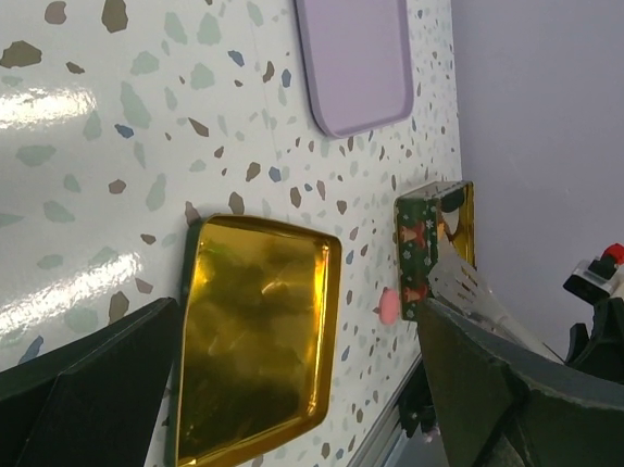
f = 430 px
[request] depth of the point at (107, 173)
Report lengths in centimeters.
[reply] 23.1cm
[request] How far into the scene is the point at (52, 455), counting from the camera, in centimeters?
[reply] 7.7cm
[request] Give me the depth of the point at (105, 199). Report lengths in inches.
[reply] 9.1in
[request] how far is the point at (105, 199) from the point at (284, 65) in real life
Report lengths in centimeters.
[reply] 18.9cm
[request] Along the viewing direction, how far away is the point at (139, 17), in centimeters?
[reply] 24.2cm
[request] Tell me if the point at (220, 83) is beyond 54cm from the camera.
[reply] No
